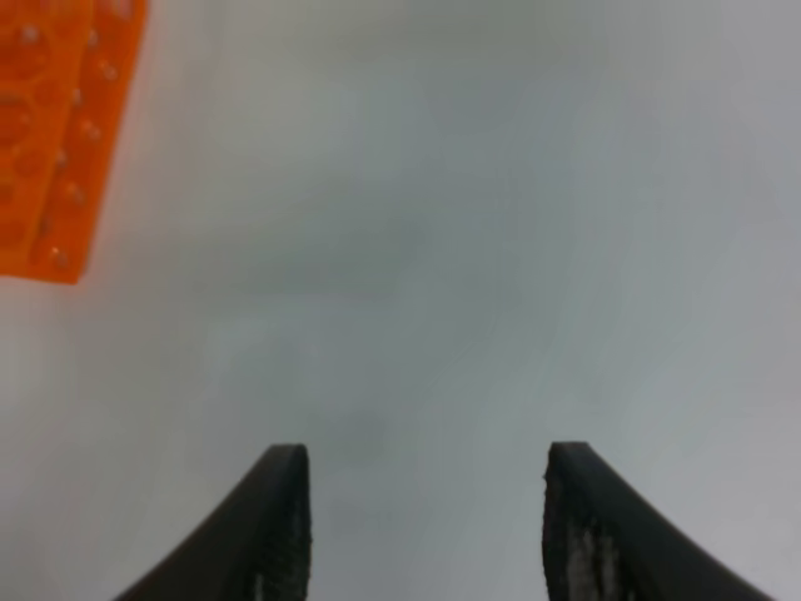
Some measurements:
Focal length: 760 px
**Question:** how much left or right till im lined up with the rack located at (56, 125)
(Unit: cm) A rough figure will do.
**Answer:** 16 left

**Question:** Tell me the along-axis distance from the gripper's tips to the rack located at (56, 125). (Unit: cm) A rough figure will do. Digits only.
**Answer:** 28

